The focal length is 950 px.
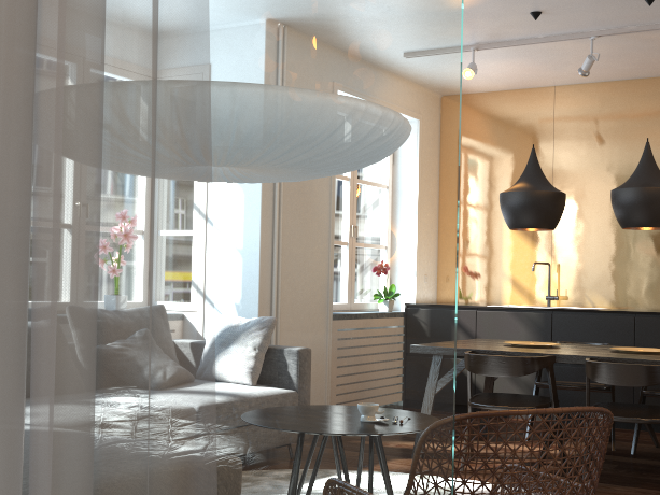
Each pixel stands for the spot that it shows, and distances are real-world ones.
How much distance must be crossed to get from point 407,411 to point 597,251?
6.48 meters

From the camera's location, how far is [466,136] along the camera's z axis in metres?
8.64

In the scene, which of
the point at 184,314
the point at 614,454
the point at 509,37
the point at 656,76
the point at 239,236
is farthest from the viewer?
the point at 656,76

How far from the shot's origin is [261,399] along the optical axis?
2.05 meters

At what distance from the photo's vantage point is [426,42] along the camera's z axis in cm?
189

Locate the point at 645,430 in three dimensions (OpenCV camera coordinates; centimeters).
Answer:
(235, 137, 709)

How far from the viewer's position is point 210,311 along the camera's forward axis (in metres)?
1.08

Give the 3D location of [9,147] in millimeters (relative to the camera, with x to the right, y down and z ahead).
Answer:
(-289, -90, 856)

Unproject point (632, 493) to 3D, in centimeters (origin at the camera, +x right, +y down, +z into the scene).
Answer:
(156, 127, 489)

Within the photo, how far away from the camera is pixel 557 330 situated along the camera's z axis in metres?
7.42

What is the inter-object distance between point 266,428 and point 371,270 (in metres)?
0.42

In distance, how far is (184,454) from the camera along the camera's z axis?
1.13 m

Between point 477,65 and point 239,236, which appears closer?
point 239,236

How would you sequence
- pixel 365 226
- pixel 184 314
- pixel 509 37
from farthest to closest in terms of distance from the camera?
pixel 509 37 > pixel 365 226 > pixel 184 314

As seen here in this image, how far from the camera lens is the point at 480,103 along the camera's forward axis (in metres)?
8.59

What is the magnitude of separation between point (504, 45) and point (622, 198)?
173 cm

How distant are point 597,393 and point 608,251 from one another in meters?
1.32

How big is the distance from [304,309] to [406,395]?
0.96 ft

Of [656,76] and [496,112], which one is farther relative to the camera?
[496,112]

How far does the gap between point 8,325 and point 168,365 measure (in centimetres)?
30

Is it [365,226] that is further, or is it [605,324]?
[605,324]

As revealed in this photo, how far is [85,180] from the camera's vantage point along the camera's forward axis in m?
0.95

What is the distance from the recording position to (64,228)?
0.93m
